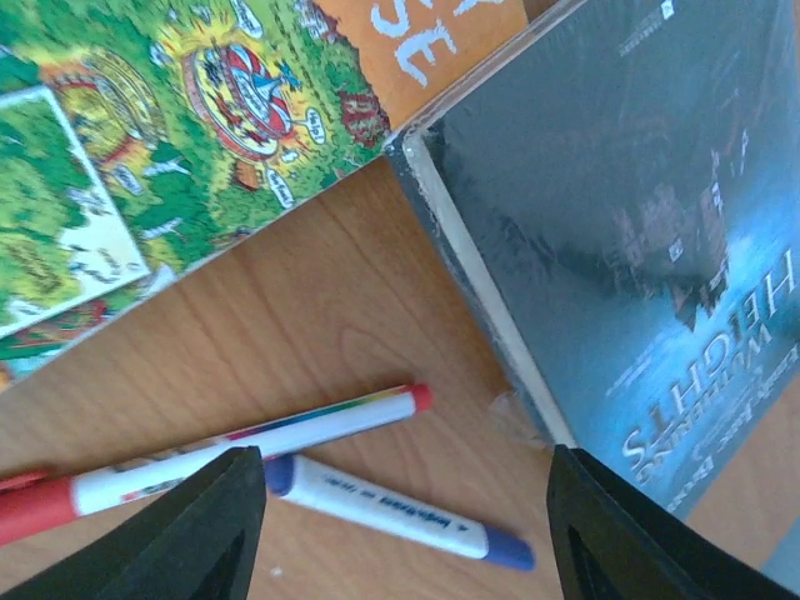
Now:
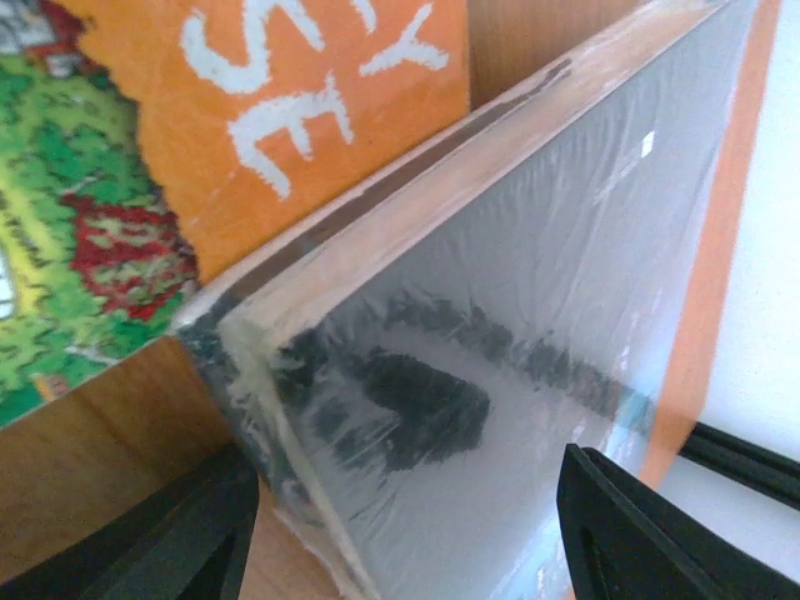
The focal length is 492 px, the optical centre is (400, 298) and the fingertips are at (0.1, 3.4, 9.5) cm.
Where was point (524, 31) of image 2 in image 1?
out of view
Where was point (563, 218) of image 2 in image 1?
[591, 66]
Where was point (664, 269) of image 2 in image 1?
[743, 112]
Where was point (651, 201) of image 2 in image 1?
[694, 52]
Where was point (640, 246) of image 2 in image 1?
[695, 90]
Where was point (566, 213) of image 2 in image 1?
[593, 63]
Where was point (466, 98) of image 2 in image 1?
[525, 17]
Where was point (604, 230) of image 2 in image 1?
[638, 75]
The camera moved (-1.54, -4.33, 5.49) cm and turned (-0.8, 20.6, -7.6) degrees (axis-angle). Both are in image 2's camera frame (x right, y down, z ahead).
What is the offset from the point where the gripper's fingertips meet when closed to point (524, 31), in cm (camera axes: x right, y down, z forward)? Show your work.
Match in image 1: out of view, so can't triangulate
Depth: about 12.1 cm
Right of the camera = (x - centre x) * depth / focal length = (524 - 400) * 12.1 / 492 = 3.0 cm
Down from the camera = (y - centre y) * depth / focal length = (31 - 298) * 12.1 / 492 = -6.6 cm
Offset = (right, down, depth) - fingertips = (3.0, -6.6, 12.1) - (0.1, 3.4, 9.5) = (2.9, -10.0, 2.6) cm
If I closed now, would that point be between the fingertips? no
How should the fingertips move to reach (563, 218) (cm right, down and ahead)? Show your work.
Match in image 1: (591, 66)
Lens distortion: small
With the camera's turn undone = (591, 66) rotated by (0.8, -20.6, 7.6) degrees = (433, 90)
Shift in x = 433 - 563 = -130 px
Pixels from centre = 433 - 400 = 33 px
Depth = (focal length * move right - pixels from centre * move ahead) / shift = (492 * (-1.54) - 33 * 5.49) / (-130) = (-757.68 - 181.17) / (-130) = -938.85 / (-130) = 7.2 cm
Right of the camera = (x - centre x) * depth / focal length = (563 - 400) * 7.2 / 492 = 2.4 cm
Down from the camera = (y - centre y) * depth / focal length = (218 - 298) * 7.2 / 492 = -1.2 cm
Offset = (right, down, depth) - fingertips = (2.4, -1.2, 7.2) - (0.1, 3.4, 9.5) = (2.3, -4.6, -2.3) cm
If I closed now, would that point be between the fingertips? no
